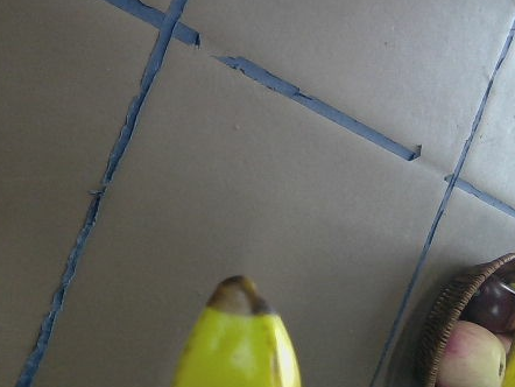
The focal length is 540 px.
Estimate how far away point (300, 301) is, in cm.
47.0
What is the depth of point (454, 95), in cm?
54.3
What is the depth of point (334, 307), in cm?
50.3
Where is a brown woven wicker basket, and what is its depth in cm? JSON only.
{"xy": [512, 266], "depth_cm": 62.8}
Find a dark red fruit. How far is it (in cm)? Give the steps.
Position in the image: (491, 307)
Edge pixels: (485, 327), (506, 285)
Apparent size = √((506 - 485)² + (327 - 285)²) = 47 px
True size ≈ 5.2 cm
Distance = focal length · true size / apparent size = 540 · 5.2 / 47 = 59.7 cm
